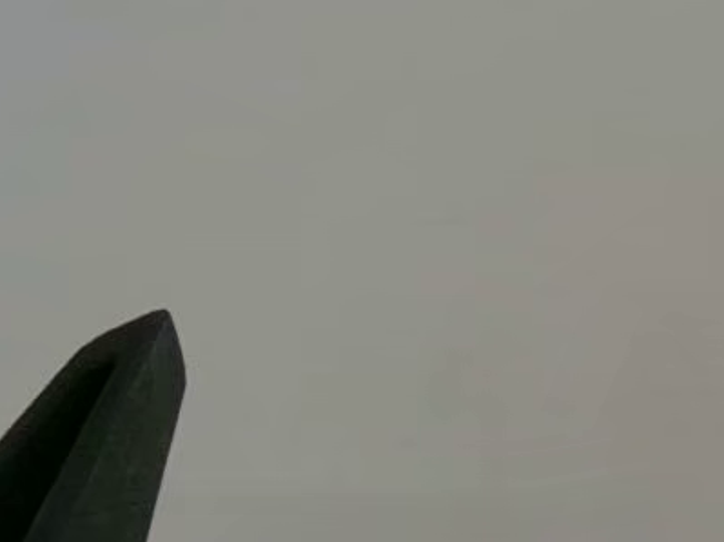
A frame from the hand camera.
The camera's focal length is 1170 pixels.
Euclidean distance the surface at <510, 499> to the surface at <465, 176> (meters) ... 0.13
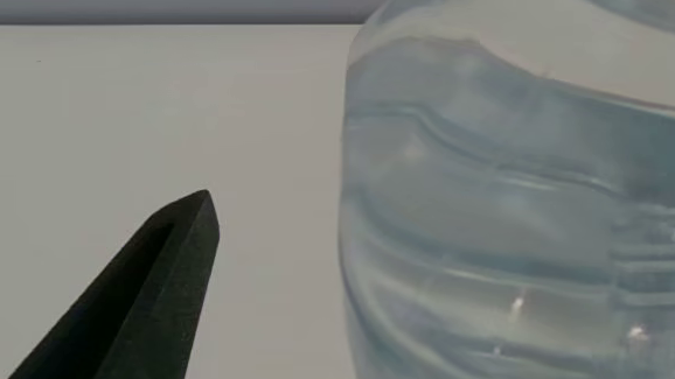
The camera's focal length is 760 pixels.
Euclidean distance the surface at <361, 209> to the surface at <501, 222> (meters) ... 0.04
